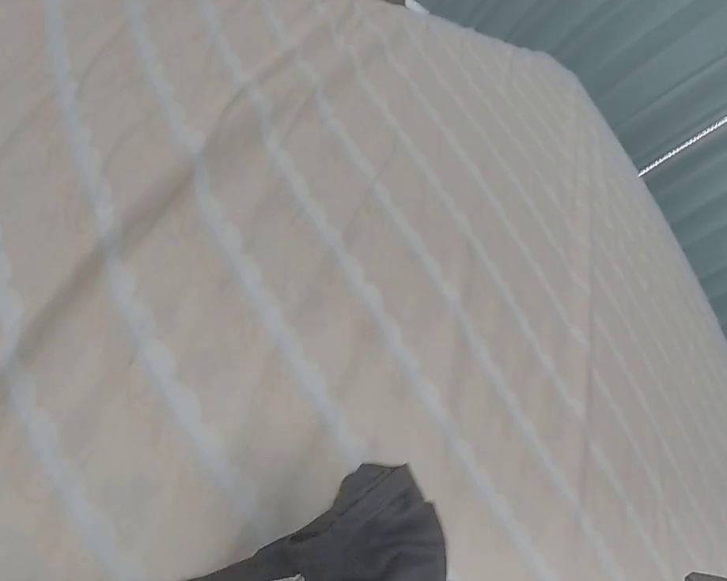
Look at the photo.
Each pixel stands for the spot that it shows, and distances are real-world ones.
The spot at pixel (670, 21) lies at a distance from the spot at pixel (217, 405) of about 1537 mm.
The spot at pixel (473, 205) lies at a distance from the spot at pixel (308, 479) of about 333 mm.
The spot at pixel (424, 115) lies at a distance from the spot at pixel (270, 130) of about 209 mm.
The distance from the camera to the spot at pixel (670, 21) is 965 mm.
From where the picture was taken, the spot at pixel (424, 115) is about 490 mm away.
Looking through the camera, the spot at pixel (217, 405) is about 239 mm away.
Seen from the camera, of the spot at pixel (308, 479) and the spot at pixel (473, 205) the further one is the spot at pixel (473, 205).
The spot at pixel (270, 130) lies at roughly 361 mm from the camera.
